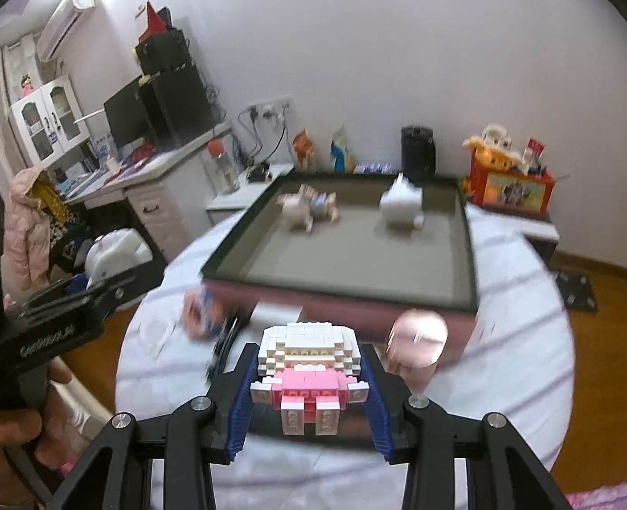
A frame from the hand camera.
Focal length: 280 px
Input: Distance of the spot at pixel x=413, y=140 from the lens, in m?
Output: 0.925
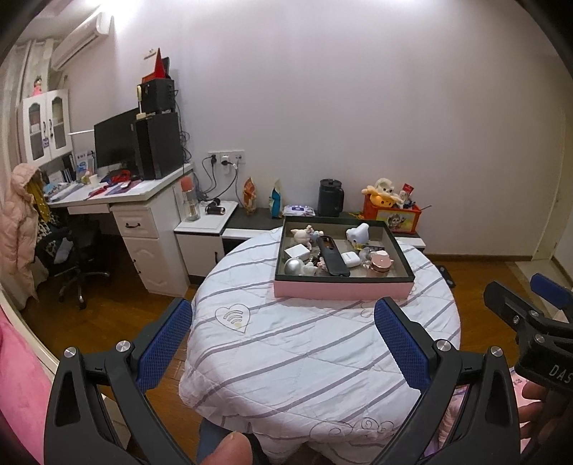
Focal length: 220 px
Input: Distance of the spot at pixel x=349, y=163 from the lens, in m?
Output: 1.259
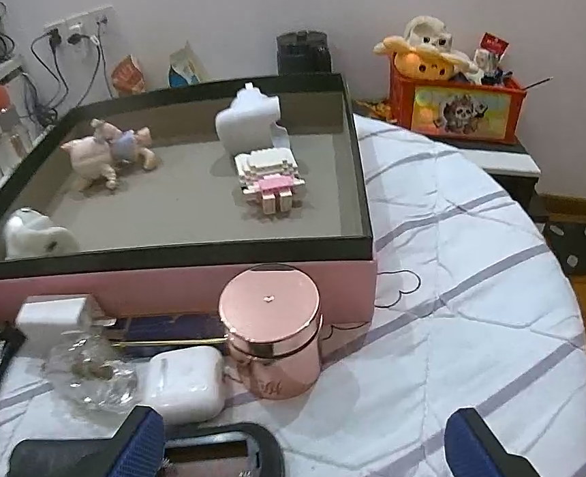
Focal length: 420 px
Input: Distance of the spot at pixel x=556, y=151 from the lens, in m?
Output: 1.229
